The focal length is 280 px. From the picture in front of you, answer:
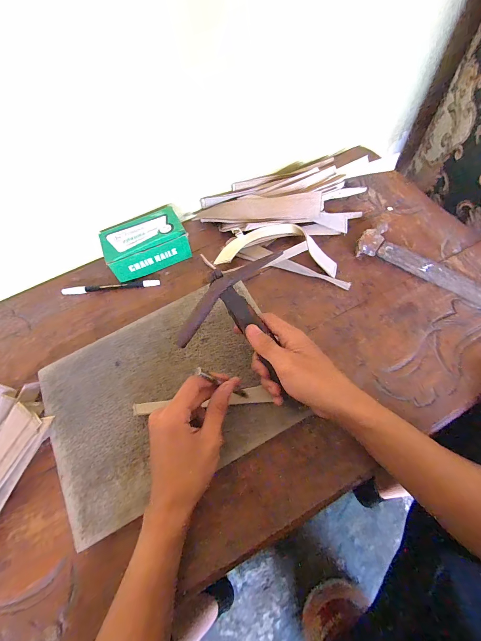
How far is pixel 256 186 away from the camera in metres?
0.490

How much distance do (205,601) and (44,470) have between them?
403mm

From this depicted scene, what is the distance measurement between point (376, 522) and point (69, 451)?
63.2cm

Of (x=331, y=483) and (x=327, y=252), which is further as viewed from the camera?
(x=327, y=252)

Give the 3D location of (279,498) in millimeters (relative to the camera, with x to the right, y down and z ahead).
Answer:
(42, 193, 300)

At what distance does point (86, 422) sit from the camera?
0.328m

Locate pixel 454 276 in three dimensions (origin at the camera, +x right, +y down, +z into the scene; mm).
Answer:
(291, -60, 376)

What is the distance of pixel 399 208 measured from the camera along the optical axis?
1.529 ft

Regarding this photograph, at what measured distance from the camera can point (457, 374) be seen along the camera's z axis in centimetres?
34.2

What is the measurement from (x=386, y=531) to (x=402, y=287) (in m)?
0.533

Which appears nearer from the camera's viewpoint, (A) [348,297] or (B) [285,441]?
(B) [285,441]

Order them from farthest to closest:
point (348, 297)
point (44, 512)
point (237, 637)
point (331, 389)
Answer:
point (237, 637) → point (348, 297) → point (44, 512) → point (331, 389)

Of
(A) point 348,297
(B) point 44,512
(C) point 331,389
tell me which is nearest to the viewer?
(C) point 331,389

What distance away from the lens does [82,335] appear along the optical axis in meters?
0.404

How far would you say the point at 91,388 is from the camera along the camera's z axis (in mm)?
347

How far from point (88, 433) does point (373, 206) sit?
536mm

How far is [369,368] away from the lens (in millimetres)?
353

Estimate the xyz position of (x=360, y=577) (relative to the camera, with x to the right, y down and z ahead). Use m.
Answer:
(0.247, 0.531, 0.571)

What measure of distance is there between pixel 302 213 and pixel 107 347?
1.134ft

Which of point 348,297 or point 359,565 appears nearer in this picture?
point 348,297

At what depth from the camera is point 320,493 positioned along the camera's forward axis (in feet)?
0.992

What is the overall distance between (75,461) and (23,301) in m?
0.272

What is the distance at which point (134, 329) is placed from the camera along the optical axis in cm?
37.9
